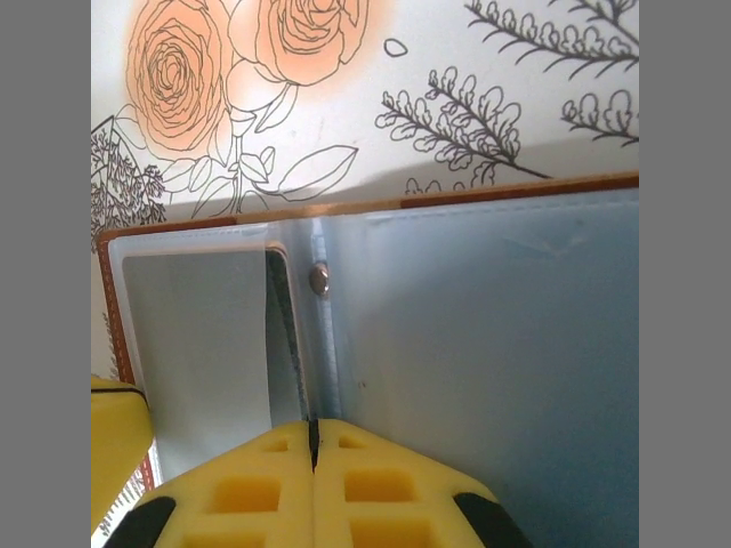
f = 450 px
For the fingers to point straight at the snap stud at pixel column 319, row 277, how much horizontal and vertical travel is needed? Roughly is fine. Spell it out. Right zero centimetres and up three centimetres
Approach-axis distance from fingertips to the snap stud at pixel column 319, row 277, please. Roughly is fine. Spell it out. One centimetre
